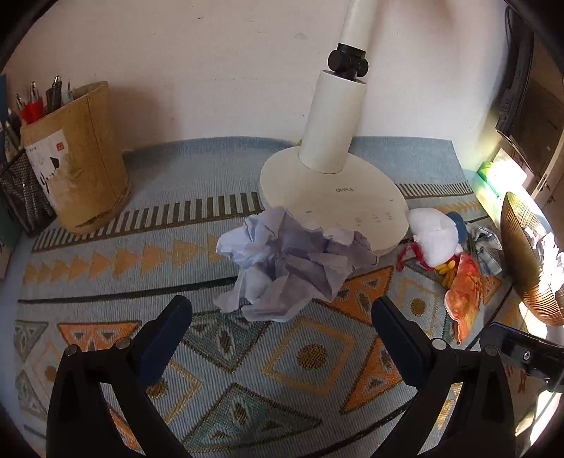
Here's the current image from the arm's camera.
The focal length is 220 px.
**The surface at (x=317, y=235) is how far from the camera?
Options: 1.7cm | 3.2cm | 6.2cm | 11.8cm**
11.8cm

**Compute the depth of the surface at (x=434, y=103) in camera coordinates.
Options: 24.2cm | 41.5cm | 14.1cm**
24.2cm

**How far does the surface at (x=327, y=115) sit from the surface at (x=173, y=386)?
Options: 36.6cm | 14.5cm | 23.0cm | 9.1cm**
23.0cm

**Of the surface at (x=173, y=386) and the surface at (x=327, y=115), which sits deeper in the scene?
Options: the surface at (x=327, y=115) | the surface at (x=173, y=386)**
the surface at (x=327, y=115)

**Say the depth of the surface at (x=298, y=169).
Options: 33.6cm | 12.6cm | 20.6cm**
20.6cm

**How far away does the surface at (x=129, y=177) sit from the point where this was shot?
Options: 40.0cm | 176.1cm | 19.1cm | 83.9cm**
19.1cm

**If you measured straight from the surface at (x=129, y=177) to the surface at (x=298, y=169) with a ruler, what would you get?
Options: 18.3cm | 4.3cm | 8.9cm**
18.3cm

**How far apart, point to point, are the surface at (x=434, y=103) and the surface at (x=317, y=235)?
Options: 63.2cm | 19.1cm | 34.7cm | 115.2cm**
34.7cm

